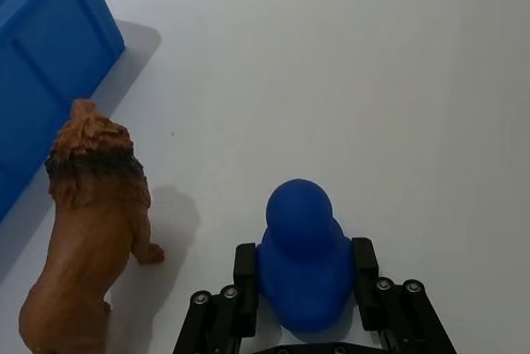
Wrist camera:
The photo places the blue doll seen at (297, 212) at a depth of 5.9 inches.
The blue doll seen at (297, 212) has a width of 1.4 inches.
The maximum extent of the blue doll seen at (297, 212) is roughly 2.2 inches.
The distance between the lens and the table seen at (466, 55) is 9.7 inches.
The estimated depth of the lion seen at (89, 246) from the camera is 5.6 inches.
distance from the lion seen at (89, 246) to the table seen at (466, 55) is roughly 8.6 inches
